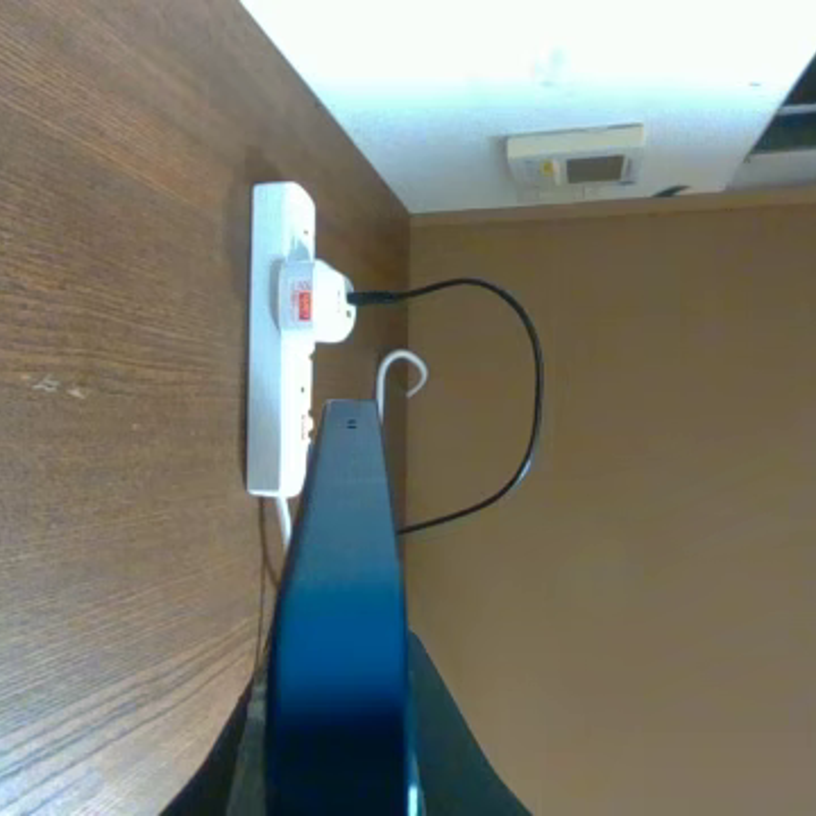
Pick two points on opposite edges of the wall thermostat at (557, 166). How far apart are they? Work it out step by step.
True span: about 11.6 cm
Endpoints: (510, 171), (636, 159)
Apparent span = sqrt((636 - 510)^2 + (171 - 159)^2) = 127 px
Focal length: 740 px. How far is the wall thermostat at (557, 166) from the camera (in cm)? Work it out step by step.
Distance from the camera = focal length * true span / apparent span = 740 * 11.6 / 127 = 67.6 cm
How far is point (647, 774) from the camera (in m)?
0.812
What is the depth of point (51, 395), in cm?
29.7
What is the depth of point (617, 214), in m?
0.855
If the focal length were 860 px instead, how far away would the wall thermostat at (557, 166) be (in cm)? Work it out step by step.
Distance from the camera = focal length * true span / apparent span = 860 * 11.6 / 127 = 78.6 cm
